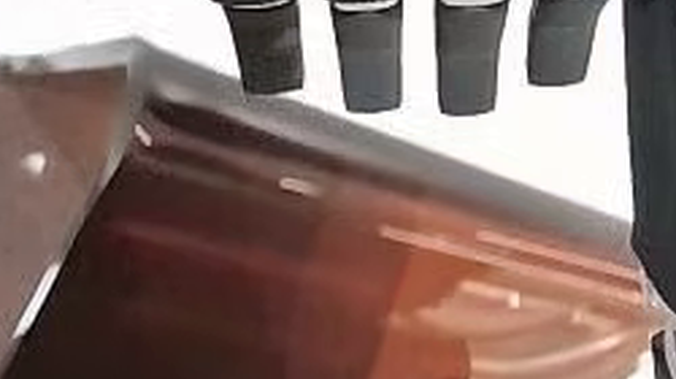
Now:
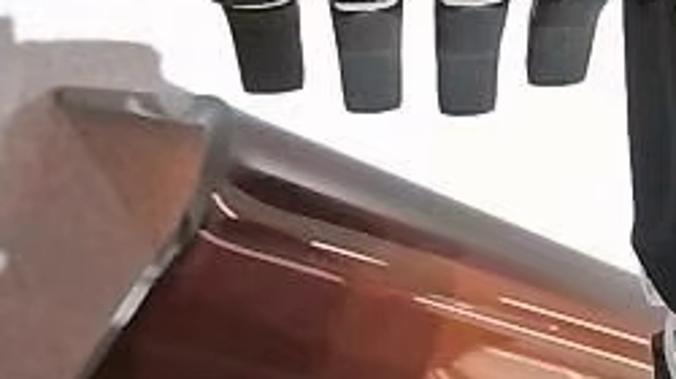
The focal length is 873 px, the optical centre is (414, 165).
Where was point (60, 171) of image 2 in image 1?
[11, 148]
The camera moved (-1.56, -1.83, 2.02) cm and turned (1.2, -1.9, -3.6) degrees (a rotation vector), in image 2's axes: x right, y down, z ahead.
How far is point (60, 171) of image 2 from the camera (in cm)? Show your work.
Match in image 1: (11, 148)
Lens distortion: small
With the camera's turn undone = (11, 148) rotated by (-1.2, 1.9, 3.6) degrees = (47, 142)
Parallax in y = 142 − 171 = -29 px
Pixels from centre = 142 − 165 = -23 px
Depth = (focal length × move down − pixels from centre × move ahead) ÷ parallax = (873 × (-1.83) − (-23) × 2.02) ÷ (-29) = (-1597.59 − (-46.46)) ÷ (-29) = -1551.13 ÷ (-29) = 53.5 cm
